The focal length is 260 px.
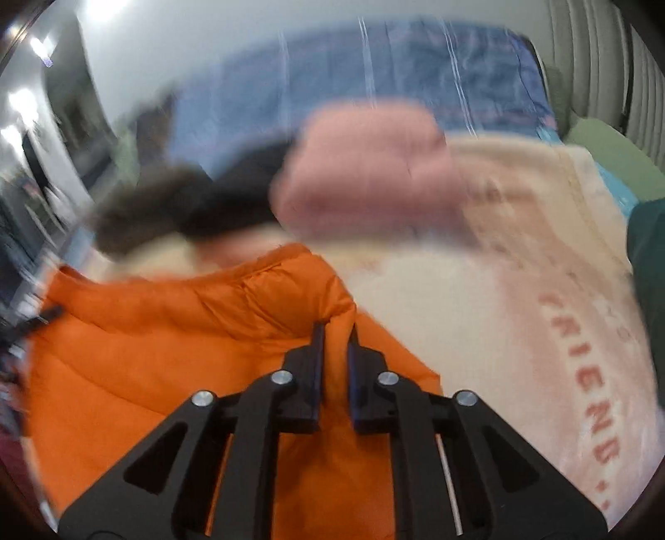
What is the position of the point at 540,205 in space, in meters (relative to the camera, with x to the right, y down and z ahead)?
(0.379, -0.111, 0.344)

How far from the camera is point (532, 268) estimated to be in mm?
214

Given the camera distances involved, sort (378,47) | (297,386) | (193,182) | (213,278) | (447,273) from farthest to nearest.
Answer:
(378,47)
(193,182)
(447,273)
(213,278)
(297,386)

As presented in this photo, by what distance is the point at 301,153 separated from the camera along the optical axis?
0.305m

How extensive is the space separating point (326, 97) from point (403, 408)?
0.924 meters

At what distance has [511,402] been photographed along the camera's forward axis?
12.6 centimetres

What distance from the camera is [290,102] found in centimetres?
77.7

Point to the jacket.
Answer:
[166,353]

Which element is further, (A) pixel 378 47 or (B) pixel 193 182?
(A) pixel 378 47

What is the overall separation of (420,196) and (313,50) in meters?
0.874

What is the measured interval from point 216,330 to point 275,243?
17.3 centimetres

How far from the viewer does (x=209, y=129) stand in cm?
86.2

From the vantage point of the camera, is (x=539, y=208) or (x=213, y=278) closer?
(x=213, y=278)

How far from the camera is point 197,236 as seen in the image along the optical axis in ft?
1.127

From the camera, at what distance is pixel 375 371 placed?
88 millimetres

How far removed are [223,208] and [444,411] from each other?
34.3 cm

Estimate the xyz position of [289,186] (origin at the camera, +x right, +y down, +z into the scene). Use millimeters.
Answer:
(-47, -89, 275)

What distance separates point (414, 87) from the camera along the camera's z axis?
666mm
